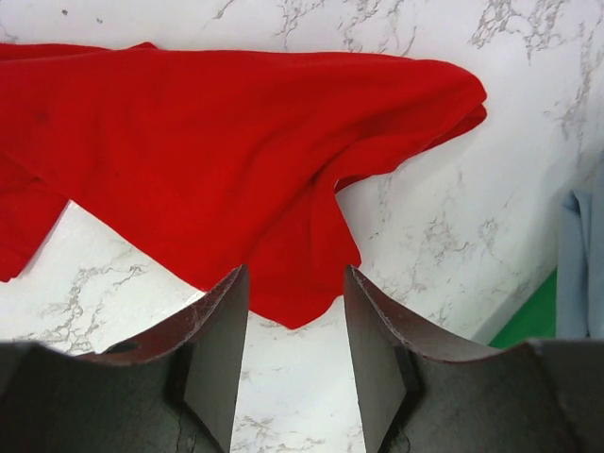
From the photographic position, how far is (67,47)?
251mm

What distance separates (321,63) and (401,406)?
0.762 feet

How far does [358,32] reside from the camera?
27.9 centimetres

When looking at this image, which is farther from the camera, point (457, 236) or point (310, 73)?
point (457, 236)

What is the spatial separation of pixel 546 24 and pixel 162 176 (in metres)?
0.325

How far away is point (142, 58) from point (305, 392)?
11.31 inches

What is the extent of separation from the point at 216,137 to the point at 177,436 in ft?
0.697

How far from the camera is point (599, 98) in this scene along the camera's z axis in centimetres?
31.0

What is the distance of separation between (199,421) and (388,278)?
0.253m

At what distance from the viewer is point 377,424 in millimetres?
90

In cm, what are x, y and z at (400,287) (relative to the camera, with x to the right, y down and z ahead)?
(8.6, 5.1, 31.5)

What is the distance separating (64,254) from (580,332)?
1.255 ft

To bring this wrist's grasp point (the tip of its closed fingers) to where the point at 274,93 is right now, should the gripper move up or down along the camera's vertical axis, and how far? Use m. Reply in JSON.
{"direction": "up", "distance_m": 0.111}

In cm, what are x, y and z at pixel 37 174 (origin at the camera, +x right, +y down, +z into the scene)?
(-17.3, -3.5, 24.1)

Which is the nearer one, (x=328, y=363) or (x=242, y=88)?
(x=242, y=88)

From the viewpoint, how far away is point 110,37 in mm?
260

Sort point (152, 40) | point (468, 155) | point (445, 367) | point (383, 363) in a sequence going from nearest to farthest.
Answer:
point (445, 367)
point (383, 363)
point (152, 40)
point (468, 155)

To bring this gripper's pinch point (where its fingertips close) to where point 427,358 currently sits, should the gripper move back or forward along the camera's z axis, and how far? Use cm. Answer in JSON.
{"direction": "back", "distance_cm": 8.6}

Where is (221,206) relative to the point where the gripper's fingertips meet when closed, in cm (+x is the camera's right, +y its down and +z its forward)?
(-5.4, -3.6, 11.4)

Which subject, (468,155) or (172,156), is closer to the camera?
(172,156)

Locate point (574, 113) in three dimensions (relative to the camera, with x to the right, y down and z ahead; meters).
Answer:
(0.232, -0.096, 0.310)

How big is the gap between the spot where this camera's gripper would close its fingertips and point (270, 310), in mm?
148

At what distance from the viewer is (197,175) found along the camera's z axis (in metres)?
0.259

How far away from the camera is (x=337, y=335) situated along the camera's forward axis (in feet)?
1.032

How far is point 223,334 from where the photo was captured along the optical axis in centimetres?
10.1

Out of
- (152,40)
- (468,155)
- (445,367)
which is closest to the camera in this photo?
(445,367)

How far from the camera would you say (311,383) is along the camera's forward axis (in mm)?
319
